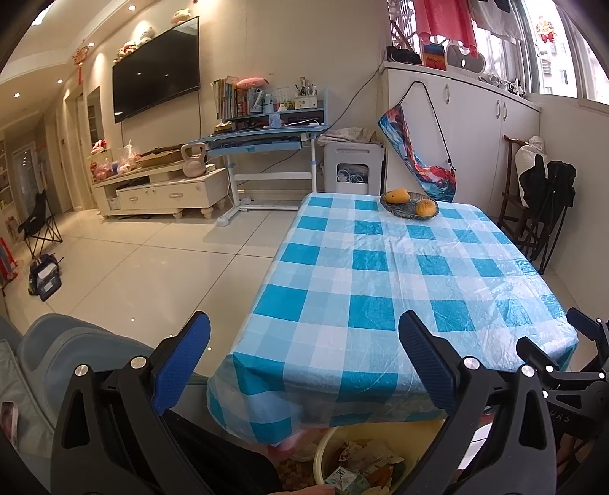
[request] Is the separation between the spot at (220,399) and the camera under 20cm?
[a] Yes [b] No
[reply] [b]
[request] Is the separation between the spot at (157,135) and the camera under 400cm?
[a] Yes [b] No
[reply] [a]
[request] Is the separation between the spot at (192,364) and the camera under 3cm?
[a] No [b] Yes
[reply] [a]
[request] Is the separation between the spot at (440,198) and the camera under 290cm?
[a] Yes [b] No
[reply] [a]
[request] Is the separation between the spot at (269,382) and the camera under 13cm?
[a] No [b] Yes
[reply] [a]
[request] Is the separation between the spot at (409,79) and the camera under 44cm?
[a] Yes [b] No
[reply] [b]
